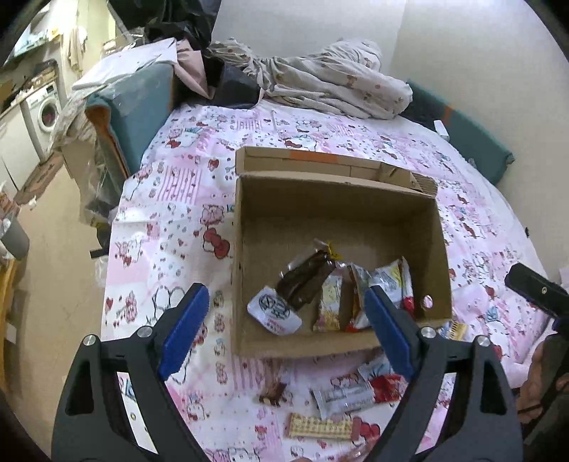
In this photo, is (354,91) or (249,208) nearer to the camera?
(249,208)

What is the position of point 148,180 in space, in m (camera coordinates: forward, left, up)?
(0.391, 0.291, 0.100)

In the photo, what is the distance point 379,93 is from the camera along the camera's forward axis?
0.802 m

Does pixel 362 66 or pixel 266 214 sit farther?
pixel 362 66

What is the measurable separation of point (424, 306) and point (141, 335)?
0.358m

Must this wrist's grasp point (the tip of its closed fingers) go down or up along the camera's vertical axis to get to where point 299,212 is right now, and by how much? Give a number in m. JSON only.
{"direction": "up", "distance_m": 0.057}

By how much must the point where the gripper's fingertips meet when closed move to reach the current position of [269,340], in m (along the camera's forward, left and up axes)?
(0.115, 0.020, -0.105)

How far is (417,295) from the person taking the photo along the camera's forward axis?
0.296 metres

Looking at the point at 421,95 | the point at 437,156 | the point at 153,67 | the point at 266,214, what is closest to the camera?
the point at 266,214

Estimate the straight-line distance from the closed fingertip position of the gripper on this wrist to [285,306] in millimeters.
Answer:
166

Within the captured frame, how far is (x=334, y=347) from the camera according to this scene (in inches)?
7.81

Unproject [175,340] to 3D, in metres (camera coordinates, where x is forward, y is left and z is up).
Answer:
(0.070, 0.043, -0.044)

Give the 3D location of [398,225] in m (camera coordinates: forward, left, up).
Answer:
(0.347, -0.195, 0.005)

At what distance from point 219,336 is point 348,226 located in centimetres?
25.1

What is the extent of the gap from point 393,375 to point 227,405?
0.233m

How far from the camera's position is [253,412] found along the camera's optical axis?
193 millimetres

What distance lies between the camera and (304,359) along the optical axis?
0.254 meters

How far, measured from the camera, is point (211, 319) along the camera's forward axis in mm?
268

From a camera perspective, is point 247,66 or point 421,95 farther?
point 421,95

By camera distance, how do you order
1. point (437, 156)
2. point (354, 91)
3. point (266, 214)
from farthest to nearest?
1. point (354, 91)
2. point (437, 156)
3. point (266, 214)

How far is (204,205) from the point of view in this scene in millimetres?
394

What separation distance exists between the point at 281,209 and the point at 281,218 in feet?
0.090

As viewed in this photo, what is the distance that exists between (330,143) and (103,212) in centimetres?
70.0

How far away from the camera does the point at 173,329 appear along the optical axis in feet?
0.234

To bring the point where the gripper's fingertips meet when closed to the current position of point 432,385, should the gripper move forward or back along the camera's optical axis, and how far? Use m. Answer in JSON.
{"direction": "back", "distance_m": 0.088}

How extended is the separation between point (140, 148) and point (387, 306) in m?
0.563

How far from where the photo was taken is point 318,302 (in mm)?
290
